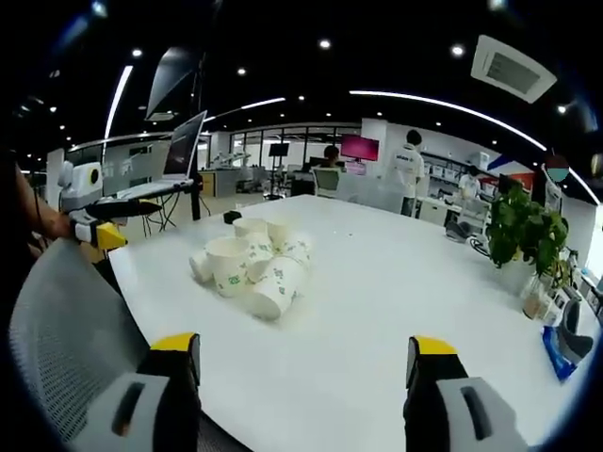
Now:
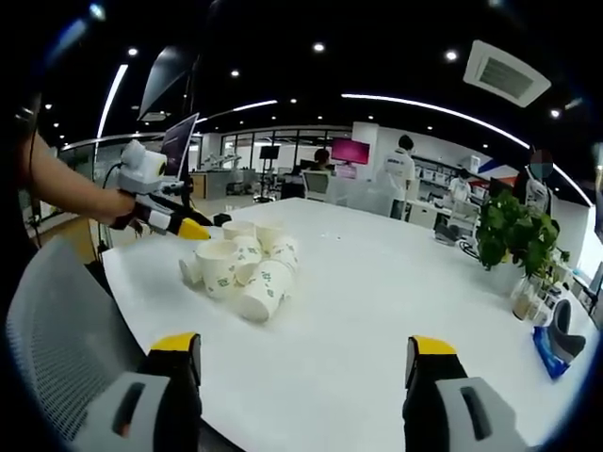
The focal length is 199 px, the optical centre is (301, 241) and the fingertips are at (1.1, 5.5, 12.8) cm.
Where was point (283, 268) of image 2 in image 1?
[295, 265]
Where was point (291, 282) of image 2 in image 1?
[303, 279]
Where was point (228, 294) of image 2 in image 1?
[239, 291]
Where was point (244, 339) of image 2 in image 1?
[253, 337]
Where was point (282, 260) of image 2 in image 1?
[294, 257]
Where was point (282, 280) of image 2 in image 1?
[294, 277]
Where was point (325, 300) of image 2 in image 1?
[337, 298]
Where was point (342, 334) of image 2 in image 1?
[353, 332]
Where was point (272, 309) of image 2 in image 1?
[284, 307]
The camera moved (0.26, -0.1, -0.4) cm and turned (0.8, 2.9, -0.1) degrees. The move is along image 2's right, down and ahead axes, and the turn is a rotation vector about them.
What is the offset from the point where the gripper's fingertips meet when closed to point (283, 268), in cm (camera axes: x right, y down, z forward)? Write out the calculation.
Match in image 1: (295, 265)
Lens distortion: small
With the camera's turn undone = (295, 265) rotated by (-0.8, -2.9, 0.1) degrees = (285, 268)
Shift in x = 285 − 283 = 2 px, too small to triangulate
Estimated depth ≈ 30.7 cm
Right of the camera = (x − centre x) × depth / focal length = (283 − 301) × 30.7 / 199 = -2.8 cm
Down from the camera = (y − centre y) × depth / focal length = (268 − 241) × 30.7 / 199 = 4.2 cm
Offset = (right, down, depth) − fingertips = (-2.8, 4.2, 30.7) − (1.1, 5.5, 12.8) = (-3.9, -1.3, 17.9) cm
Between the fingers? no
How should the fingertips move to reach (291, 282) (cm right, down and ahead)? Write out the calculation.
Match in image 1: (303, 279)
Lens distortion: small
With the camera's turn undone = (303, 279) rotated by (-0.8, -2.9, 0.1) degrees = (293, 282)
Shift in x = 293 − 291 = 2 px, too small to triangulate
Estimated depth ≈ 31.6 cm
Right of the camera = (x − centre x) × depth / focal length = (291 − 301) × 31.6 / 199 = -1.6 cm
Down from the camera = (y − centre y) × depth / focal length = (282 − 241) × 31.6 / 199 = 6.5 cm
Offset = (right, down, depth) − fingertips = (-1.6, 6.5, 31.6) − (1.1, 5.5, 12.8) = (-2.7, 1.0, 18.8) cm
Between the fingers? no
